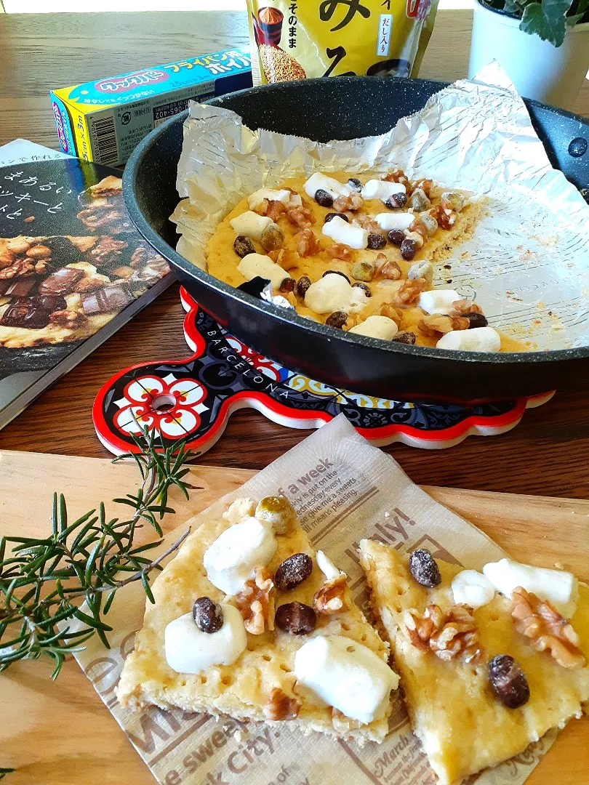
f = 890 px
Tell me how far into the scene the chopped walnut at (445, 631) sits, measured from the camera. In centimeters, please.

Approx. 30 cm

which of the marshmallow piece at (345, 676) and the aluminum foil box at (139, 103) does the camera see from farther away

The aluminum foil box

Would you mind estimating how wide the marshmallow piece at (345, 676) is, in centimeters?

Approx. 2 cm

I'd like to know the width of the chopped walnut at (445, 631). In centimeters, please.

Approx. 2 cm

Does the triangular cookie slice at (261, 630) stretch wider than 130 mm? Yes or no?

No

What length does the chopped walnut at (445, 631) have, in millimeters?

Approx. 27 mm

